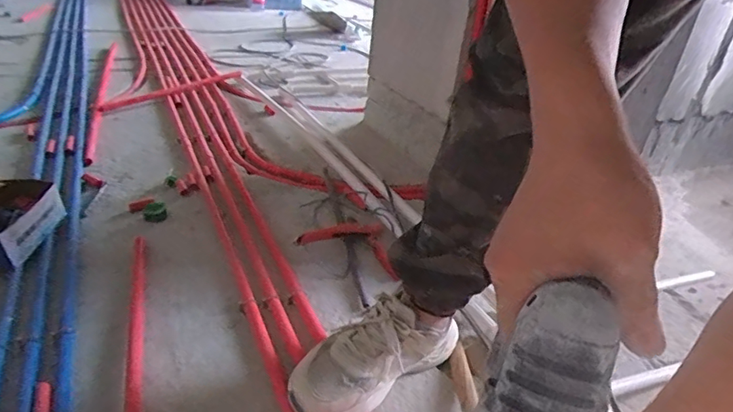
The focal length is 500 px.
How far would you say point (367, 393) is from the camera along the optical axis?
624mm

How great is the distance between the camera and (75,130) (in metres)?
1.394

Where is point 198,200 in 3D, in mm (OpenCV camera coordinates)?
(-377, -11, 1111)

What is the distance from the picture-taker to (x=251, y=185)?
1.192 metres

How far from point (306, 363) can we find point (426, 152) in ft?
2.747

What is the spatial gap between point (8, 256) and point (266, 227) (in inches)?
17.69

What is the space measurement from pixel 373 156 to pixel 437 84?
259 mm

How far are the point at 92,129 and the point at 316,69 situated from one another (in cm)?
101.9

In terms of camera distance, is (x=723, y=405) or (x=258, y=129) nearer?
(x=723, y=405)

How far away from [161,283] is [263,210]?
295mm

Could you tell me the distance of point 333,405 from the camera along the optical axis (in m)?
0.607

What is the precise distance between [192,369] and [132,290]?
0.724 ft

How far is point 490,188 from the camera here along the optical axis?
55.1cm

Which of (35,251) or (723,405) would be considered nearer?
(723,405)

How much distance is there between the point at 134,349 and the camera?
2.336ft

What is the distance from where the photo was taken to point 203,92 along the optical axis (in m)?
1.728

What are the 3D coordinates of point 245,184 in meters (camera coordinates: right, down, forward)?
(-0.288, -0.051, 1.190)

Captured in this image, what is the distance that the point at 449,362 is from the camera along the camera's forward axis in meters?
0.765

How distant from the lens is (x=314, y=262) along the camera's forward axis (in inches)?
37.35

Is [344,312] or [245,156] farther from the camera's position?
[245,156]

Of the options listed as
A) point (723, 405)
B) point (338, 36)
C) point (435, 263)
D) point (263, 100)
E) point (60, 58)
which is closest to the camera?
point (723, 405)

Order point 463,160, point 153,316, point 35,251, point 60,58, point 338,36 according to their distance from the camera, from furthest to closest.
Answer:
point 338,36
point 60,58
point 35,251
point 153,316
point 463,160

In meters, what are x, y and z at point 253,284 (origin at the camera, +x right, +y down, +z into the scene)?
(-0.195, 0.136, 0.858)
